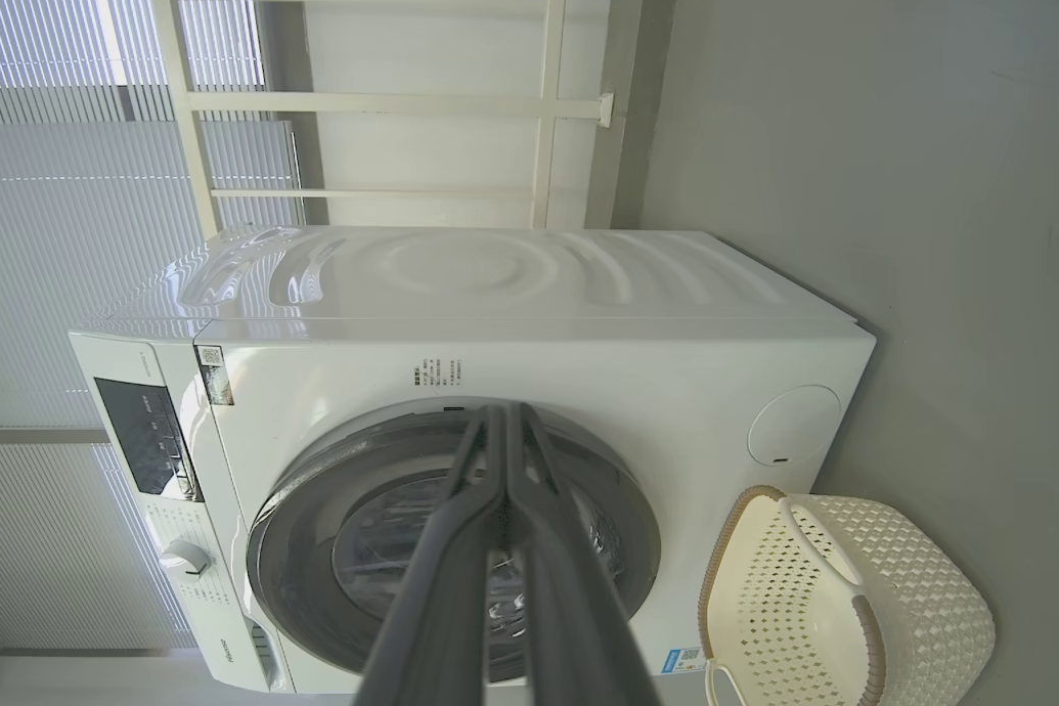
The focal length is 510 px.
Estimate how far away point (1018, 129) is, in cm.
36.9
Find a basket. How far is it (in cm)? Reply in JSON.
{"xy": [874, 635], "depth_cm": 34.9}
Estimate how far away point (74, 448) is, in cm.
141.5
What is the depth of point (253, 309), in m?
0.503
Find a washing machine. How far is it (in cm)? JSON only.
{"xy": [297, 366], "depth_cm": 45.5}
